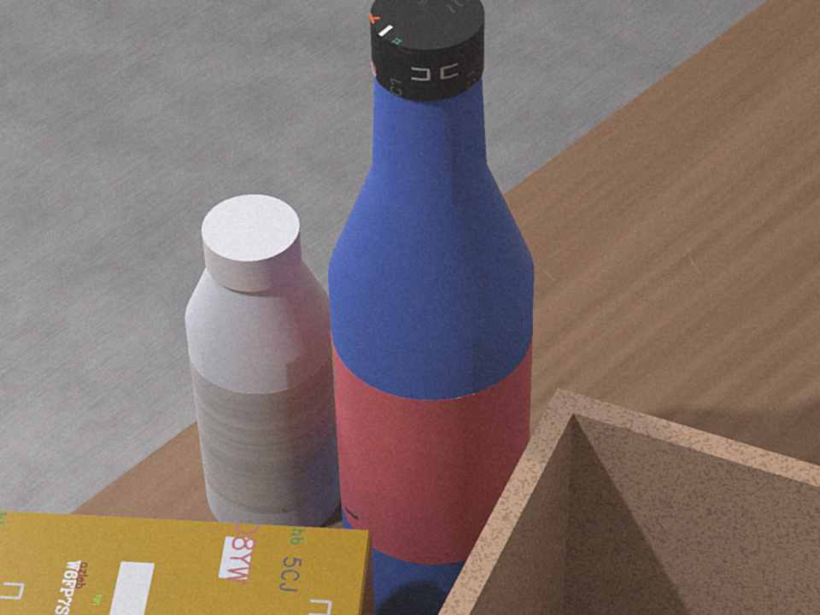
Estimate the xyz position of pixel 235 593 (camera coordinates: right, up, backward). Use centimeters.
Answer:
(-5.1, -8.4, -65.8)

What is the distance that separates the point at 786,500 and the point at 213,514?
0.737 feet

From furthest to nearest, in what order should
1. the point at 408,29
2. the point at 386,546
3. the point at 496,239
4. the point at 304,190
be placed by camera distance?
1. the point at 304,190
2. the point at 386,546
3. the point at 496,239
4. the point at 408,29

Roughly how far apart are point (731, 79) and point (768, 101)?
0.77 inches

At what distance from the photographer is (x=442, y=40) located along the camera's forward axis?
1.888 feet

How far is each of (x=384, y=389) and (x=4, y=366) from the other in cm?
120.4

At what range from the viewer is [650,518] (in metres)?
0.650

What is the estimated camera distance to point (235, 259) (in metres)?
0.676

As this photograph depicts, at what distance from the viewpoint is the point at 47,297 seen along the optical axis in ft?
6.109

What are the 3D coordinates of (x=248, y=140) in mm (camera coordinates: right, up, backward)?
(-145, 149, -2000)

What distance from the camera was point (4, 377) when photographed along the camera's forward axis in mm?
1798

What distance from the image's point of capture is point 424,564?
27.45 inches

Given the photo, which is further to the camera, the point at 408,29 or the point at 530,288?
the point at 530,288

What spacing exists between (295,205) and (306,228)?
31 mm

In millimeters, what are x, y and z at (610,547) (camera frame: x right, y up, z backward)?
(60, -72, -667)

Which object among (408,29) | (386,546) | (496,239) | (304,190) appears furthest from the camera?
(304,190)

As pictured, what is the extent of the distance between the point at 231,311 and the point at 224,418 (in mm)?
44

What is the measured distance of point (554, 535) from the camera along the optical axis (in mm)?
655

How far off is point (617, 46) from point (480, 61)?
4.988 feet

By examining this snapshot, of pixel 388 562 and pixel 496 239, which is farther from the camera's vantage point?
pixel 388 562

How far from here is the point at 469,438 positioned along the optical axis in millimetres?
658

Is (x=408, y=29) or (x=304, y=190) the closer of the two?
(x=408, y=29)

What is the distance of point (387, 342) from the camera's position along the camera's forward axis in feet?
2.070
